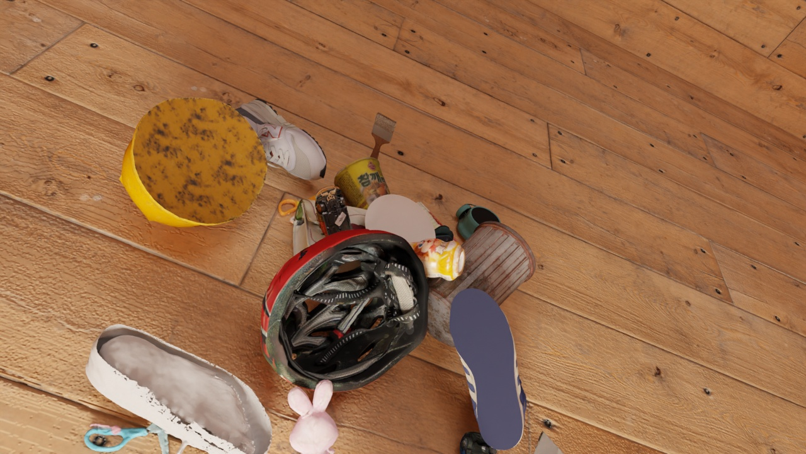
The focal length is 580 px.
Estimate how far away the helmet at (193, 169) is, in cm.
92.8
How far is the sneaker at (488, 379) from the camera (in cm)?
89.2
